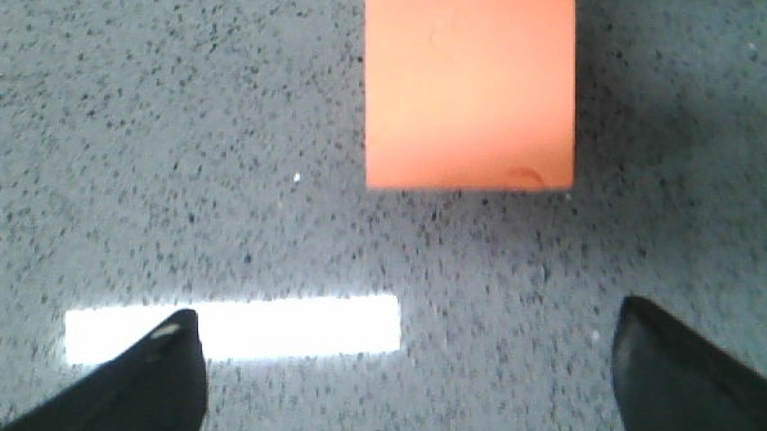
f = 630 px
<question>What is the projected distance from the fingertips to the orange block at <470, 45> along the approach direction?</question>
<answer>0.085 m.</answer>
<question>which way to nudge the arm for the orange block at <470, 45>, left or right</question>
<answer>Right.</answer>
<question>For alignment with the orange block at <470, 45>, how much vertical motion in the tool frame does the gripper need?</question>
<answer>Up by 0.043 m.</answer>
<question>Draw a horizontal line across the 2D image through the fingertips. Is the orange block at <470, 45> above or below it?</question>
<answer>Above.</answer>
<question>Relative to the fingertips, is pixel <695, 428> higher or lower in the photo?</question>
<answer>Lower.</answer>
